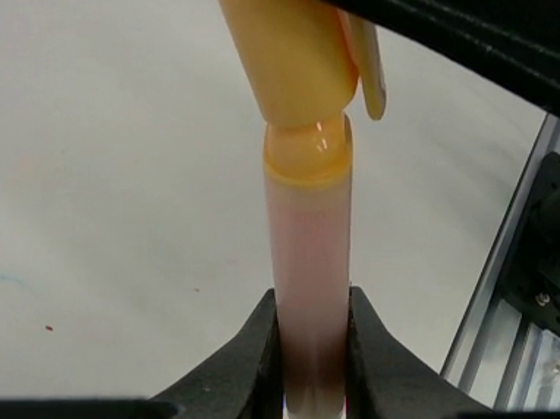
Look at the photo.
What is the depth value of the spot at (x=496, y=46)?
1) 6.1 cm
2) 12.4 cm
1)
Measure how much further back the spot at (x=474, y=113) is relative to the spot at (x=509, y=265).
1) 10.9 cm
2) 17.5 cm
1)
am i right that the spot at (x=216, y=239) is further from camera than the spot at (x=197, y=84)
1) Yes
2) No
2)
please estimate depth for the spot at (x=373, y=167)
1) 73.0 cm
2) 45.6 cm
2)
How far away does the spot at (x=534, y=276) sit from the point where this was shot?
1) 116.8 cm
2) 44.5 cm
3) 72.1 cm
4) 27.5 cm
2)
